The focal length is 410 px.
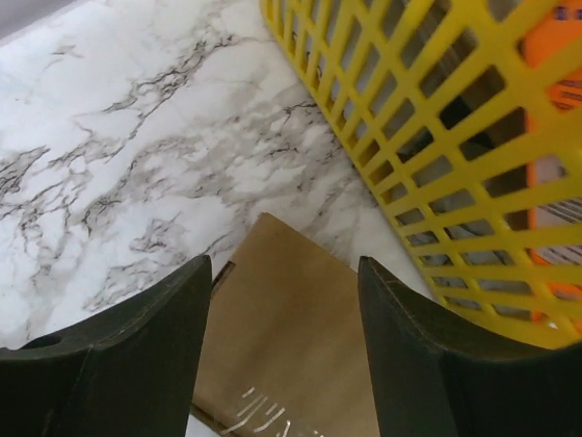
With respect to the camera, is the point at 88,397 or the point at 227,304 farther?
the point at 227,304

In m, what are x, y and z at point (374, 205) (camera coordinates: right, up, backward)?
(0.057, 0.009, -0.276)

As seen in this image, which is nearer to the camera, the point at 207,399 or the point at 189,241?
the point at 207,399

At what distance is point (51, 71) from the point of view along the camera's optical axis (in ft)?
0.853

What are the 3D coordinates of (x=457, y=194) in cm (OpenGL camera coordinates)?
(7.6, 1.1, -18.3)

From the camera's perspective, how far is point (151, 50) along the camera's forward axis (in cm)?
27.4

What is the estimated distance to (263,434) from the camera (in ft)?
0.614

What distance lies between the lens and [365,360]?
0.202 m

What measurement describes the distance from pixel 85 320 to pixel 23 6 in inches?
10.29

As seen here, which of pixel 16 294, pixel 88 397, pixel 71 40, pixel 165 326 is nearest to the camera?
pixel 88 397

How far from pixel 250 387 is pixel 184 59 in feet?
0.696

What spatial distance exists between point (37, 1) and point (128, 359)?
281 millimetres

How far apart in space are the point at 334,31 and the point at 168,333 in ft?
0.564

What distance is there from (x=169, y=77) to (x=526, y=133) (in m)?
0.224

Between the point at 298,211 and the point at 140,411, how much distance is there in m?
0.191

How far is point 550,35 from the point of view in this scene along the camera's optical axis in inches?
3.96

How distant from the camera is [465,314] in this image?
23.3 cm

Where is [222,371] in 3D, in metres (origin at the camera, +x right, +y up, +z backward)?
(-0.032, -0.071, -0.190)

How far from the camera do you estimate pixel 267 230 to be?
0.680 feet

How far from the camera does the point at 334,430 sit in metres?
0.193

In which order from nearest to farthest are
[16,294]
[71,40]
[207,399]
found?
[207,399], [16,294], [71,40]

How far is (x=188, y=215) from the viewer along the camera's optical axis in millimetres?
255

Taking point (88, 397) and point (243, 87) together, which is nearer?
point (88, 397)
